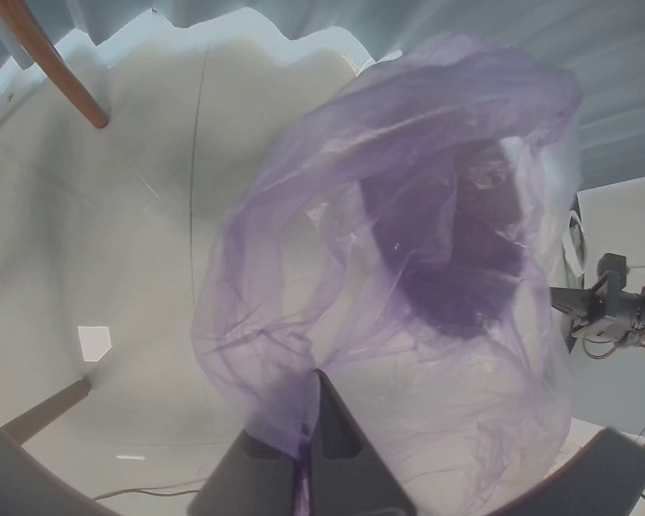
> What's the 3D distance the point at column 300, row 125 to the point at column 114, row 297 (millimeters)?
around 404 mm
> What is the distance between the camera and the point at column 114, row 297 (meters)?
around 0.234 m
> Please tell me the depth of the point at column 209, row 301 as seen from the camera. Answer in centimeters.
around 28.6 cm
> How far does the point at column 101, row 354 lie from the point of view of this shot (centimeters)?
around 21.8 cm
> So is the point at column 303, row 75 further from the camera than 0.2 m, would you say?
yes
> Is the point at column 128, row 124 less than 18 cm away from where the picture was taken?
no
